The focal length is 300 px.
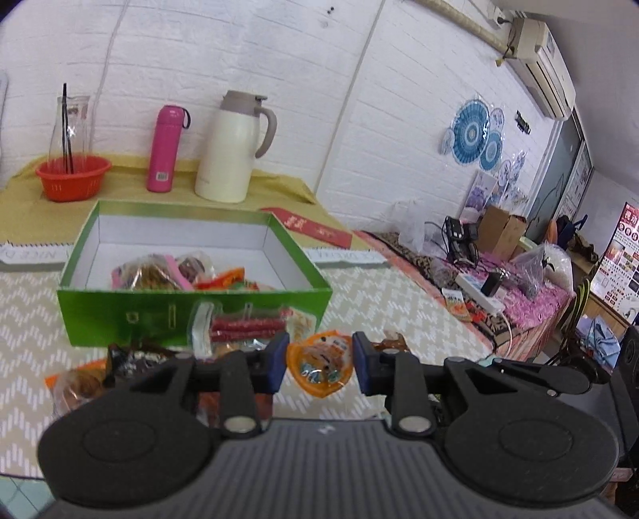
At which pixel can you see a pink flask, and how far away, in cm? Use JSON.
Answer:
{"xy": [164, 150], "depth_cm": 54.9}

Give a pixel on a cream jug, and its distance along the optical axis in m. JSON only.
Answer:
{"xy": [232, 148], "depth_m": 0.599}

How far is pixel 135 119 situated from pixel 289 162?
45.0 cm

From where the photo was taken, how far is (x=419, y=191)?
45.83 inches

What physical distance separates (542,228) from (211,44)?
2.929m

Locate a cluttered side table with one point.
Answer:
(499, 288)

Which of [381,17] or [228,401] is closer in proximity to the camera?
[228,401]

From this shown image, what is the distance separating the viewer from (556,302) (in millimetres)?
1209

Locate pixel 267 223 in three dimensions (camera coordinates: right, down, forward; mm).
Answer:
(-101, -68, 473)

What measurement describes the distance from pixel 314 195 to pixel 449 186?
69.5 cm

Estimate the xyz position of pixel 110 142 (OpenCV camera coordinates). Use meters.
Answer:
(-0.521, -0.293, 0.518)

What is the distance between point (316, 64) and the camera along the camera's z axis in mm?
682

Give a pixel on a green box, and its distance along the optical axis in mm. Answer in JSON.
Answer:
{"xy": [120, 315], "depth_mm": 211}

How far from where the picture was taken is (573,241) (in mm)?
1945

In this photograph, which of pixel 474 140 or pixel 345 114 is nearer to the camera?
pixel 345 114

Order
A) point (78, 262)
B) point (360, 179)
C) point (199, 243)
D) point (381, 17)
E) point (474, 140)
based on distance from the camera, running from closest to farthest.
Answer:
point (78, 262) < point (199, 243) < point (381, 17) < point (360, 179) < point (474, 140)

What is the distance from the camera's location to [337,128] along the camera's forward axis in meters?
0.830

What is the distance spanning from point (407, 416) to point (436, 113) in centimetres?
118.3

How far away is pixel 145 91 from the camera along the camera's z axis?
50.6 cm

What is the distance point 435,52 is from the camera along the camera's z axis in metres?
0.825

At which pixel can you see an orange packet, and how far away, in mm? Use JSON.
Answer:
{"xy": [320, 365], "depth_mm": 141}

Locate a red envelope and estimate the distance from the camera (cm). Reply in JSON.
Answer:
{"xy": [312, 228], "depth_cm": 66.8}

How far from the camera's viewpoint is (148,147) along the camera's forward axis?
1.918 ft
